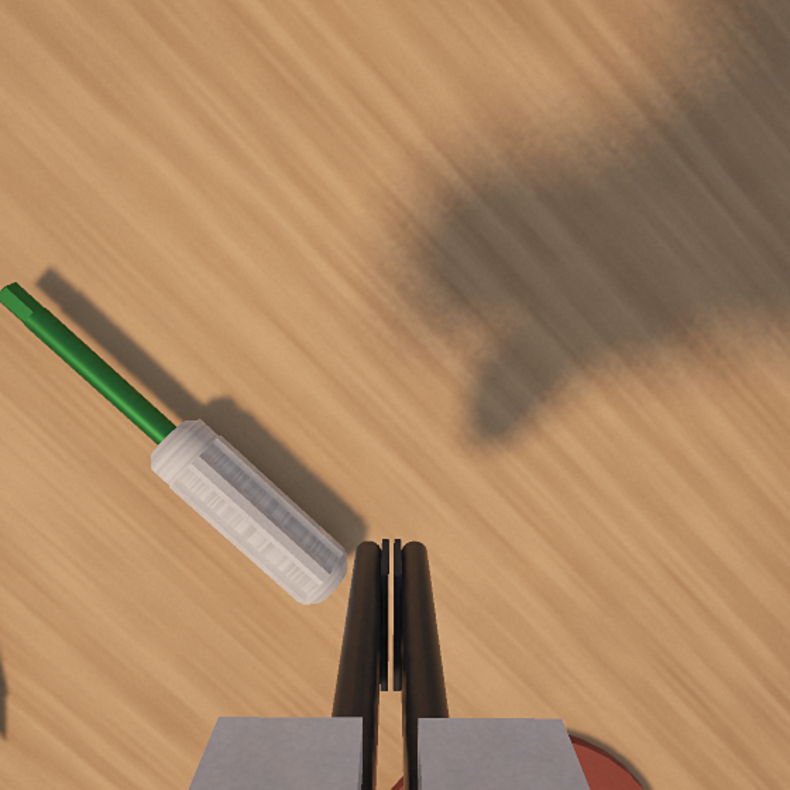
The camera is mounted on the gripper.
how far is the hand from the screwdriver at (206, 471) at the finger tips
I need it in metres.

0.066 m

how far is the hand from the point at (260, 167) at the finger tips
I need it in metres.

0.121 m

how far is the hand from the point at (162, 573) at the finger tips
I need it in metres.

0.096 m

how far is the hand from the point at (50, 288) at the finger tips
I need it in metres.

0.132 m

